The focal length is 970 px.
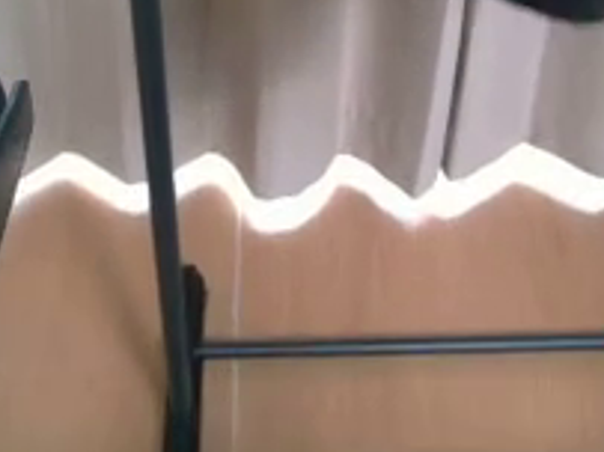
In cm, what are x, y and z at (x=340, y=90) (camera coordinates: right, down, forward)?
(4.8, -17.1, 119.1)

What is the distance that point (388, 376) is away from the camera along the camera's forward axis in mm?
1108

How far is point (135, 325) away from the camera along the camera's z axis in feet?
3.764

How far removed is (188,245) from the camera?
1238 mm

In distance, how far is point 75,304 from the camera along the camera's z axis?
1169 mm

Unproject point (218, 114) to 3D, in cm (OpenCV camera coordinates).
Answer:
(-10.4, -14.4, 121.5)

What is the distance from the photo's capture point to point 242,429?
1.056 metres

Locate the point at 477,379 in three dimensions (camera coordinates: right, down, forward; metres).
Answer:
(0.198, 0.168, 1.108)

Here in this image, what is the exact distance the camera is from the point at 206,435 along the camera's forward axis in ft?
3.446

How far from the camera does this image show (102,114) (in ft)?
3.969

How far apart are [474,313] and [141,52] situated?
1.960 ft

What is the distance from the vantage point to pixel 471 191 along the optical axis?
4.279 feet

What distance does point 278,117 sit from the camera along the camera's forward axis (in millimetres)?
1169

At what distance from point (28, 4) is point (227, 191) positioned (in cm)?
35.3
